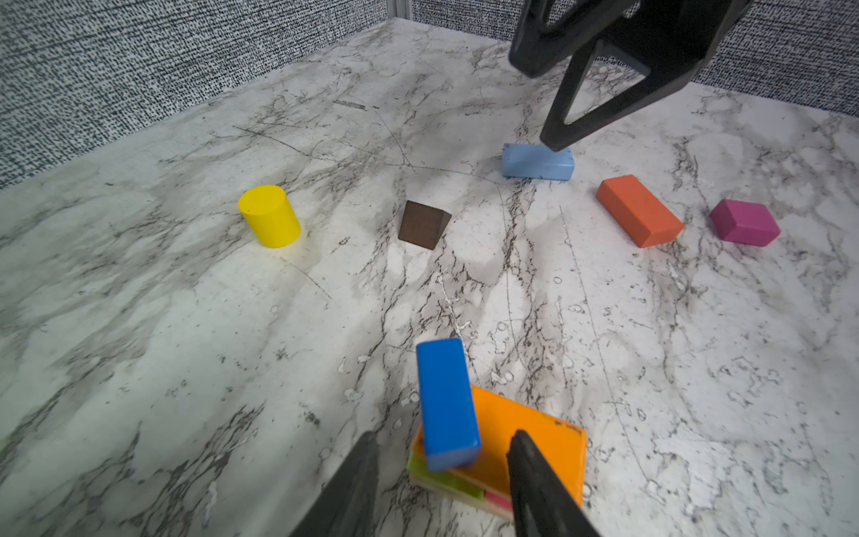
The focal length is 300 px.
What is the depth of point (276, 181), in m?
0.262
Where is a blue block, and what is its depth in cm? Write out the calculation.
Position in the image: (451, 435)
Edges: (421, 407), (473, 401)
Size in pixels = √((473 − 421)² + (407 − 401)²) = 52 px
Actual size ≈ 1.4 cm
Depth = focal length × actual size ÷ size in pixels = 300 × 1.4 ÷ 52 = 8.1 cm
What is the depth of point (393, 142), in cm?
30.2
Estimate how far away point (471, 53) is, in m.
0.445
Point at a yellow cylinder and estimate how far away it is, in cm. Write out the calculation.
Position in the image: (264, 204)
Edges: (250, 226), (290, 206)
Size in pixels = √((290 − 250)² + (226 − 206)²) = 45 px
Actual size ≈ 2.9 cm
Depth = focal length × actual size ÷ size in pixels = 300 × 2.9 ÷ 45 = 19.3 cm
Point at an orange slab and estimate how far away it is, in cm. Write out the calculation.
Position in the image: (645, 219)
Edges: (622, 227), (653, 195)
Size in pixels = √((653 − 622)² + (227 − 195)²) = 45 px
Actual size ≈ 3.4 cm
Depth = focal length × actual size ÷ size in pixels = 300 × 3.4 ÷ 45 = 22.7 cm
